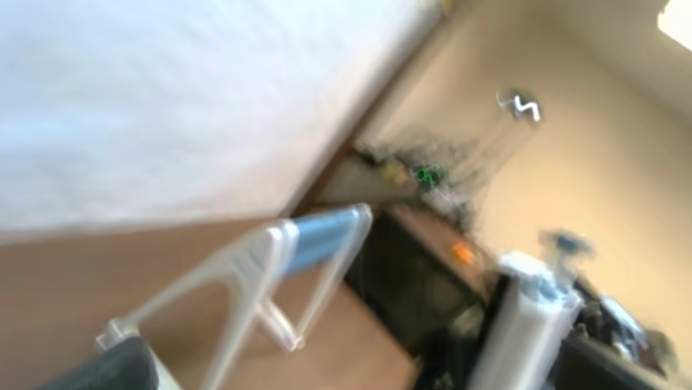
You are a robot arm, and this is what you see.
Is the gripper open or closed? The gripper looks open, with dark tips far apart at the bottom corners.
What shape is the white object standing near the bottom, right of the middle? It is roughly a tall cylinder with a narrower top.
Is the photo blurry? Yes, it is.
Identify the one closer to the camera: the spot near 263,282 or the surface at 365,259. The spot near 263,282
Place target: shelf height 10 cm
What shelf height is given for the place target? 10 cm
